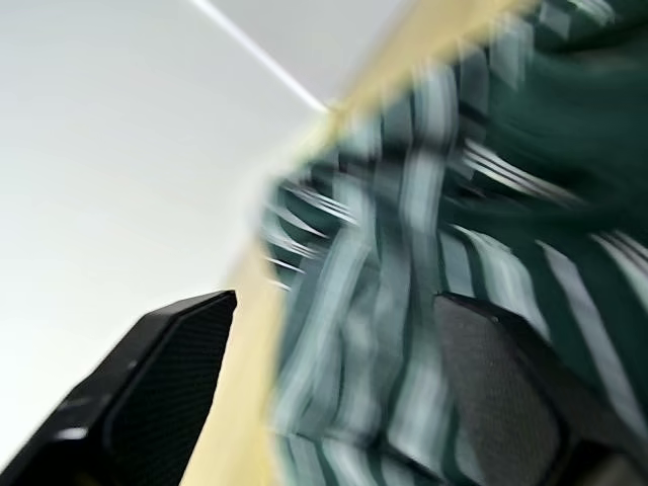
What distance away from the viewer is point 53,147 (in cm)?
53.2

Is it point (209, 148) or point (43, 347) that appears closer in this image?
point (43, 347)

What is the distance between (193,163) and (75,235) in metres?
0.262

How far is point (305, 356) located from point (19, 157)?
0.624m

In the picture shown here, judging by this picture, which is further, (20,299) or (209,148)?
(209,148)

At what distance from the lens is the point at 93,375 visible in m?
0.056

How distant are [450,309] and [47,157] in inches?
27.95

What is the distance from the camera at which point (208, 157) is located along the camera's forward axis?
690 millimetres

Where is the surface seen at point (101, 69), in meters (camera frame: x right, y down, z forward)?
(-0.443, -0.374, 0.590)

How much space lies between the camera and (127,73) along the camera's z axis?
61.5 cm

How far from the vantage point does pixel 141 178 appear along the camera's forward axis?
610mm

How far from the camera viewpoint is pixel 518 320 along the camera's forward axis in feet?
0.220

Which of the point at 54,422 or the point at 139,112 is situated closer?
the point at 54,422

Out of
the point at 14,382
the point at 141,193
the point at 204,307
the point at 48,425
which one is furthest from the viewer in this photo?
the point at 141,193

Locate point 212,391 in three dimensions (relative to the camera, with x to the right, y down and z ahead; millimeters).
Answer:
(-32, 35, 82)

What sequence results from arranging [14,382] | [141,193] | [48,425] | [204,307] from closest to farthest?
[48,425]
[204,307]
[14,382]
[141,193]

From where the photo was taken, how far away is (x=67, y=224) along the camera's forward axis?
0.532 meters

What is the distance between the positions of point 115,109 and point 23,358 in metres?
0.469

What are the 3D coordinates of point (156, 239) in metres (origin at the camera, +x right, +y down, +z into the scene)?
(-0.346, -0.046, 0.612)

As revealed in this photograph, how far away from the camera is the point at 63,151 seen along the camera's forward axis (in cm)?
54.0

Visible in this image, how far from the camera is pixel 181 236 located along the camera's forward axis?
640 mm

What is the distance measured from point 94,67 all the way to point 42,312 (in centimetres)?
46.5

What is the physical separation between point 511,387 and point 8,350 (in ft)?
2.204
